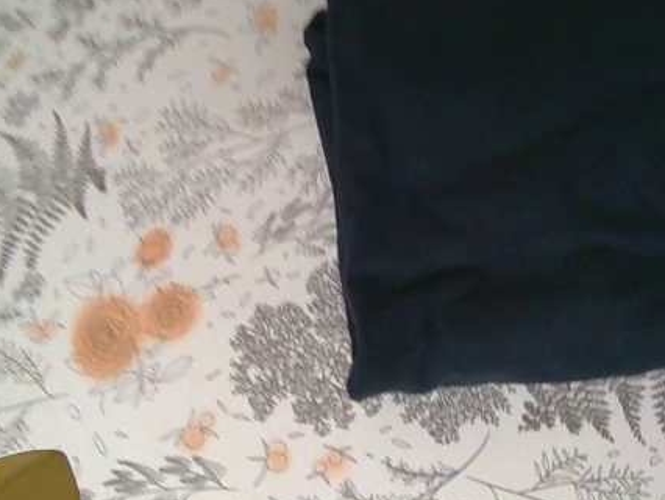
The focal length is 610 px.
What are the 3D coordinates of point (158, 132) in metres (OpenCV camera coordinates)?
(-0.102, -0.069, 0.365)

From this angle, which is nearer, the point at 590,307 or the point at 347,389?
the point at 590,307

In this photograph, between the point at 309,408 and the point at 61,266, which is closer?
the point at 309,408

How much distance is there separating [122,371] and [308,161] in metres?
0.153

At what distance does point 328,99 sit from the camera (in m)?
0.321

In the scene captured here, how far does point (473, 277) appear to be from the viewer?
25.8 cm

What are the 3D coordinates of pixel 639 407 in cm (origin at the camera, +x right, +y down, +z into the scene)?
(13.5, 6.9, 25.9)

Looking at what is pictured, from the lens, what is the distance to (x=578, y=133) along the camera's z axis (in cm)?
26.2

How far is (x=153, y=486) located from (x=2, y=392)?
11.3cm

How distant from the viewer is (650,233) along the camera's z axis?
0.786ft

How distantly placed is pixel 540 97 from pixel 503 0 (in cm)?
5.3

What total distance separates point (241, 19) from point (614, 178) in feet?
0.763

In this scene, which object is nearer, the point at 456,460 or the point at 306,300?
the point at 456,460

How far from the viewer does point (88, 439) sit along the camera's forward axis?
338 millimetres

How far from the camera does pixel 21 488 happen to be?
0.274 ft

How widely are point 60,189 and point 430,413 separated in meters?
0.256

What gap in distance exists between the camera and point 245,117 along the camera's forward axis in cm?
34.8

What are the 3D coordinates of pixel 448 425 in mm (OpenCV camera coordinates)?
(54, 82, 282)

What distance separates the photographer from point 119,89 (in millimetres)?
380

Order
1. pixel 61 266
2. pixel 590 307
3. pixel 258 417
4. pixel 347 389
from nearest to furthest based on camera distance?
pixel 590 307, pixel 347 389, pixel 258 417, pixel 61 266

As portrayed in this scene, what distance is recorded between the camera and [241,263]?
33.1cm

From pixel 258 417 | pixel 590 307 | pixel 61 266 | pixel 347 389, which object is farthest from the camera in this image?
pixel 61 266

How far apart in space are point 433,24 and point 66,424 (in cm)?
28.9
